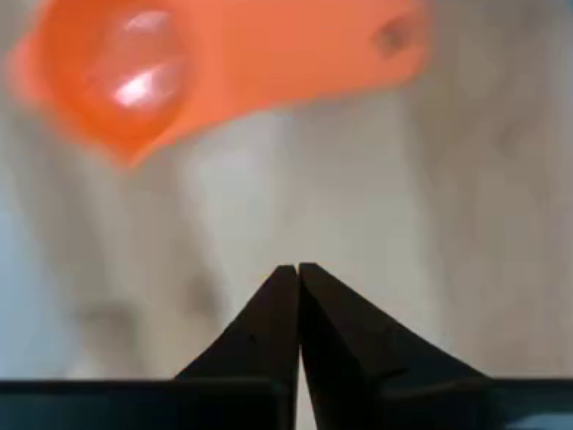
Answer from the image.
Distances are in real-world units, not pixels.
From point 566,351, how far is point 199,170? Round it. About 15 cm apart.
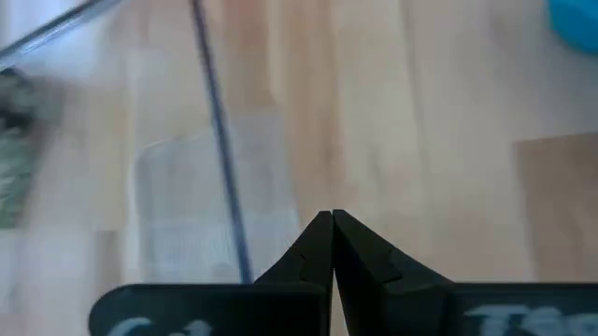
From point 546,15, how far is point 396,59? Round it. About 7 cm apart.
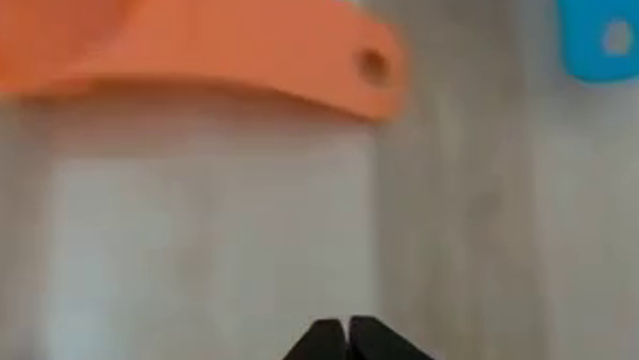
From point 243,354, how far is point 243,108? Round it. About 7 cm apart.
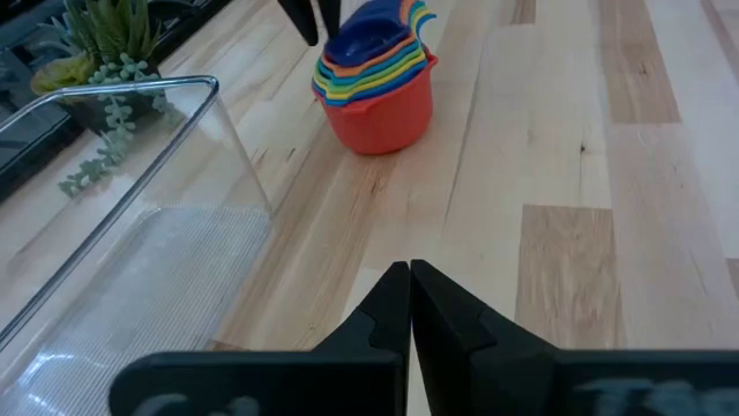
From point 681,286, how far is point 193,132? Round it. About 24 cm apart.
